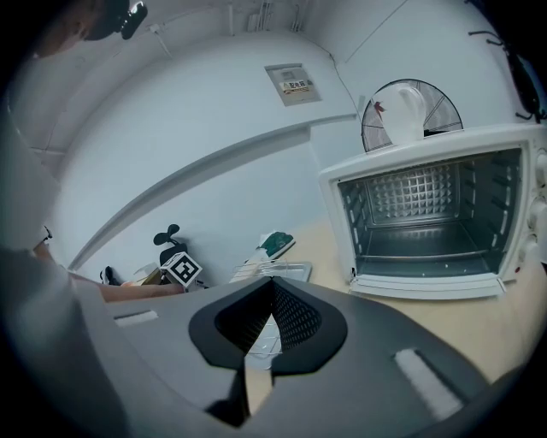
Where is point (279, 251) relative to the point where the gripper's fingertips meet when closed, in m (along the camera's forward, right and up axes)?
(0.410, 0.027, -0.095)

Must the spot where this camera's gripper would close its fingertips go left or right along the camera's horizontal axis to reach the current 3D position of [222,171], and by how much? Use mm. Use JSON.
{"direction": "left", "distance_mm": 466}

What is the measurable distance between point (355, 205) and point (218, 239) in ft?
3.950

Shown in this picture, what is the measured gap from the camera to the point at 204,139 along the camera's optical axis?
89.8 cm

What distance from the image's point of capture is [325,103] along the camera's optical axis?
1.016 m

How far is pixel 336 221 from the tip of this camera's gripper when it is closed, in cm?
17.0

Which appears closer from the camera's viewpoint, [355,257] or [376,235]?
[355,257]

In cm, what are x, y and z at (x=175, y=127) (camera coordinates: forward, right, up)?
(82.5, -85.5, 75.6)

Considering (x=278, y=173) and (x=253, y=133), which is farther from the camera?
(x=278, y=173)

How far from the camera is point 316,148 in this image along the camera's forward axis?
116.0cm

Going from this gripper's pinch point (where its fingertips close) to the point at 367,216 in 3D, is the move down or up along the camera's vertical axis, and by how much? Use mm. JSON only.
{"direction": "up", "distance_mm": 47}

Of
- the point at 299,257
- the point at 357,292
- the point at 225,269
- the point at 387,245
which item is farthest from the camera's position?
the point at 225,269

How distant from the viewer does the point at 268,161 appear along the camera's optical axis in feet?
3.796

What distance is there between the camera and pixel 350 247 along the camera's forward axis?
230 mm

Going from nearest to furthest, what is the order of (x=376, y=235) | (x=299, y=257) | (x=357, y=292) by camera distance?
(x=357, y=292)
(x=376, y=235)
(x=299, y=257)

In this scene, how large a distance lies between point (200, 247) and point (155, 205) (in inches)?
24.60

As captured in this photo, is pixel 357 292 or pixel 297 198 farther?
pixel 297 198

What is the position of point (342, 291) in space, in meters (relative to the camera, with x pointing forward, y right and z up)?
(0.259, 0.159, -0.181)

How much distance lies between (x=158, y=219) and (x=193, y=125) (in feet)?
3.102

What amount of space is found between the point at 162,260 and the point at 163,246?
151mm

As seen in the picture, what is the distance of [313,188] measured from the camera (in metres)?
1.278

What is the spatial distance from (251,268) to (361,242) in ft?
1.393

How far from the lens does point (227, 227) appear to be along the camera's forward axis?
3.875 feet

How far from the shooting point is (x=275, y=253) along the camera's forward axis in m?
0.505

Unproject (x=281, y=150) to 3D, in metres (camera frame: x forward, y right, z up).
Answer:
(1.164, 0.064, 0.608)

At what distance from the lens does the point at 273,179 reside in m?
1.192

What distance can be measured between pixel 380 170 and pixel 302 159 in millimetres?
1180
